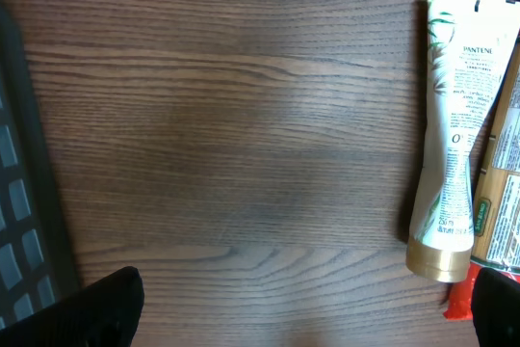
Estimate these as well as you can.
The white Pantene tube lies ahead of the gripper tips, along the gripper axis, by 17.2 centimeters.
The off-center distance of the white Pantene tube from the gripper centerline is 12.1 centimeters to the right.
